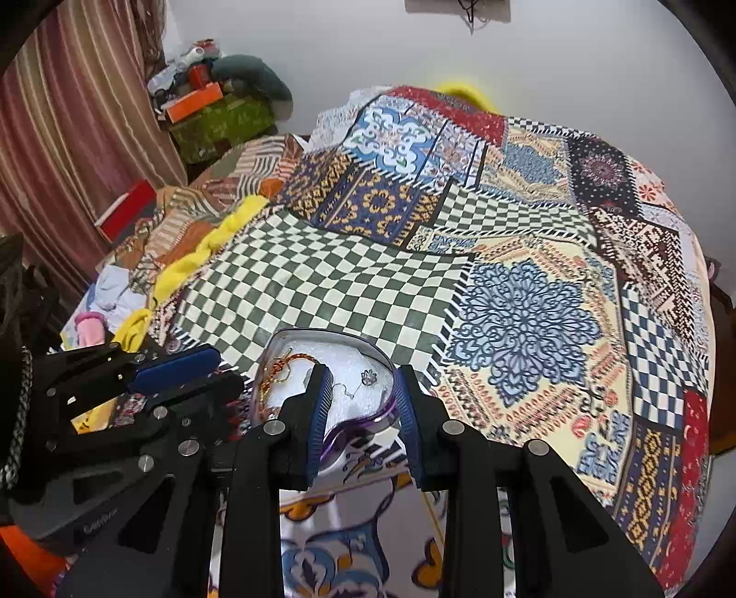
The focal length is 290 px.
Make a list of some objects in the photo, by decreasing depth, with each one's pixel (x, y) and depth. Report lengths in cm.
- green box: [237, 120], 112.7 cm
- orange box: [185, 106], 89.2 cm
- patchwork bedsheet: [182, 217], 66.1 cm
- white cloth: [332, 126], 41.6 cm
- patchwork bedsheet: [537, 279], 21.7 cm
- orange beaded bracelet: [265, 386], 18.9 cm

